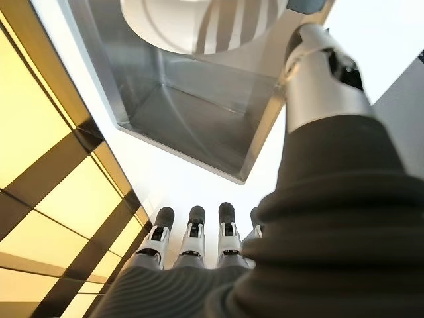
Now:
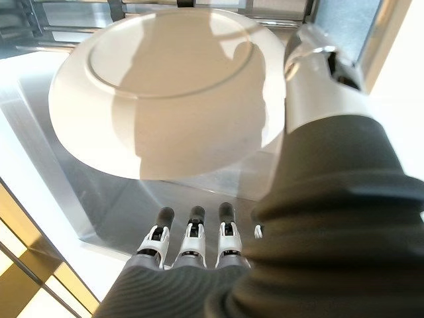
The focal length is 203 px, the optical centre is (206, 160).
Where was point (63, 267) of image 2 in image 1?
[103, 145]
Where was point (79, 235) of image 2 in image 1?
[117, 121]
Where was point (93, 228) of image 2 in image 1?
[128, 117]
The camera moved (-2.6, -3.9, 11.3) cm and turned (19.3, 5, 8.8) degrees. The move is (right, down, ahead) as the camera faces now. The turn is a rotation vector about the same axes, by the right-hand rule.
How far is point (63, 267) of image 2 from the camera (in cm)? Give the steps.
Same point in image 1: (103, 145)
Lens distortion: small
Corrected for the turn = (103, 145) rotated by (-19.3, -5, -8.8) degrees = (78, 235)
Shift in y = 235 - 267 = -32 px
Pixels from centre = 235 - 160 = 75 px
Depth = (focal length * move down - pixels from centre * move ahead) / shift = (203 * (-3.9) - 75 * 11.3) / (-32) = (-791.7 - 847.5) / (-32) = -1639.2 / (-32) = 51.2 cm
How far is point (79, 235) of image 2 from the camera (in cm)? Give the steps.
Same point in image 1: (117, 121)
Lens distortion: small
Corrected for the turn = (117, 121) rotated by (-19.3, -5, -8.8) degrees = (95, 206)
Shift in y = 206 - 235 = -29 px
Pixels from centre = 206 - 160 = 46 px
Depth = (focal length * move down - pixels from centre * move ahead) / shift = (203 * (-3.9) - 46 * 11.3) / (-29) = (-791.7 - 519.8) / (-29) = -1311.5 / (-29) = 45.2 cm
